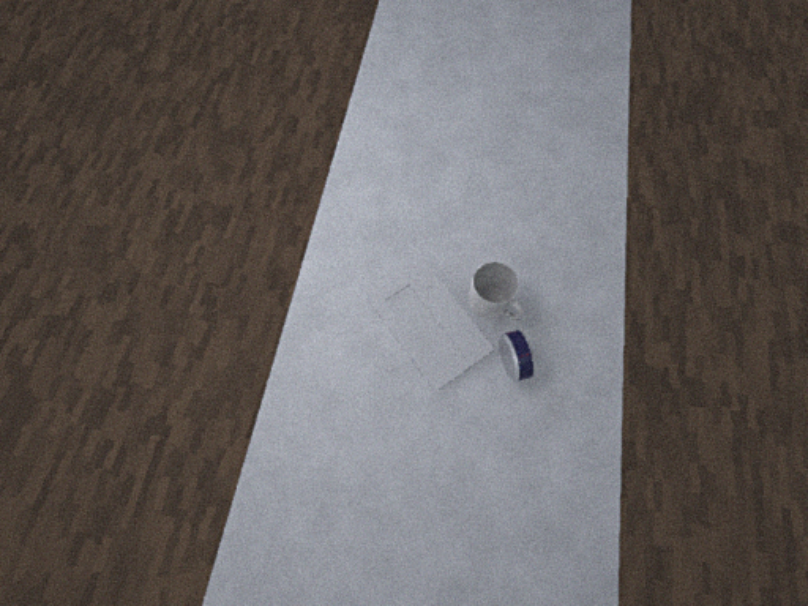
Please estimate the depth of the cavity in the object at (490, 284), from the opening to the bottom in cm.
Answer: 8.5
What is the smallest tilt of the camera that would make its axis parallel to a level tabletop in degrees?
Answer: 68
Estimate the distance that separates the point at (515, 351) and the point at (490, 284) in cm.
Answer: 17.5
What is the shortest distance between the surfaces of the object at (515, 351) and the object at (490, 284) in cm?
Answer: 2.3
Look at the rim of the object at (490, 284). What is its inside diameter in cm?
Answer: 7.8
